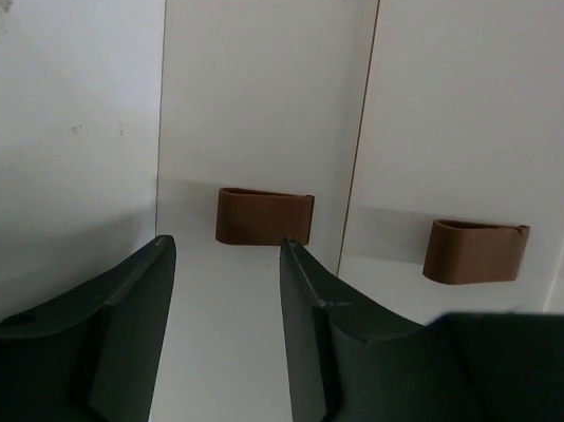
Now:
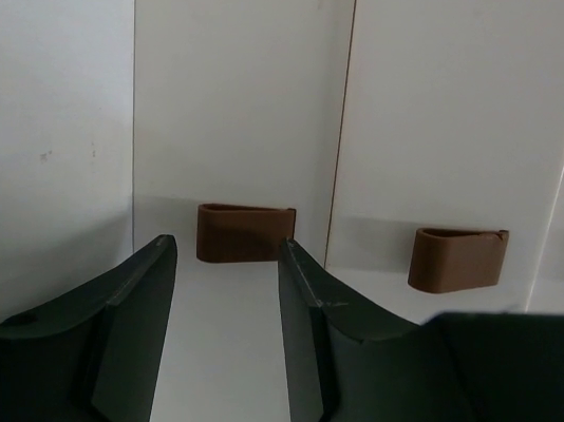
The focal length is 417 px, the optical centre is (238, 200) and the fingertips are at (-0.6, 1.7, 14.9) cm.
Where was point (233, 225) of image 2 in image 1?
[253, 209]
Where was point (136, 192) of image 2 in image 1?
[161, 174]
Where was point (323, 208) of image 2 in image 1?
[341, 198]
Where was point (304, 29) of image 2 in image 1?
[328, 22]
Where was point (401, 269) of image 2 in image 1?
[417, 259]
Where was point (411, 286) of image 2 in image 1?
[426, 276]
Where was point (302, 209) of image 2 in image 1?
[320, 196]
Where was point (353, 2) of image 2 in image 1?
out of view
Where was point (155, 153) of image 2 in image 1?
[179, 137]
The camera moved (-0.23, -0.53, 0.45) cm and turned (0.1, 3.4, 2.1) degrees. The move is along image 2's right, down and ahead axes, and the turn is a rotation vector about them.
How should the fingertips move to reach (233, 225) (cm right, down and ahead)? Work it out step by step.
In image 1: (253, 209)
Lens distortion: small
Without the rotation = (253, 209) rotated by (-0.1, -3.4, -2.1) degrees = (229, 210)
Shift in y = 210 - 225 = -15 px
Pixels from centre = 210 - 200 = 10 px
Depth = (focal length * move down - pixels from centre * move ahead) / shift = (417 * (-0.53) - 10 * 0.45) / (-15) = (-221.01 - 4.5) / (-15) = -225.51 / (-15) = 15.0 cm
Right of the camera = (x - centre x) * depth / focal length = (233 - 238) * 15.0 / 417 = -0.2 cm
Down from the camera = (y - centre y) * depth / focal length = (225 - 200) * 15.0 / 417 = 0.9 cm
From the fingertips = (right, down, depth) - fingertips = (-0.2, 0.9, 15.0) - (-0.6, 1.7, 14.9) = (0.4, -0.8, 0.1) cm
Between the fingers? maybe
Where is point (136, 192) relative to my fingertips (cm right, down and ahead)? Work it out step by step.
In image 1: (161, 174)
Lens distortion: small
Without the rotation = (161, 174) rotated by (-0.1, -3.4, -2.1) degrees = (134, 178)
Shift in y = 178 - 192 = -14 px
Pixels from centre = 178 - 200 = -22 px
Depth = (focal length * move down - pixels from centre * move ahead) / shift = (417 * (-0.53) - (-22) * 0.45) / (-14) = (-221.01 - (-9.9)) / (-14) = -211.11 / (-14) = 15.1 cm
Right of the camera = (x - centre x) * depth / focal length = (136 - 238) * 15.1 / 417 = -3.7 cm
Down from the camera = (y - centre y) * depth / focal length = (192 - 200) * 15.1 / 417 = -0.3 cm
From the fingertips = (right, down, depth) - fingertips = (-3.7, -0.3, 15.1) - (-0.6, 1.7, 14.9) = (-3.1, -2.0, 0.2) cm
Between the fingers? no
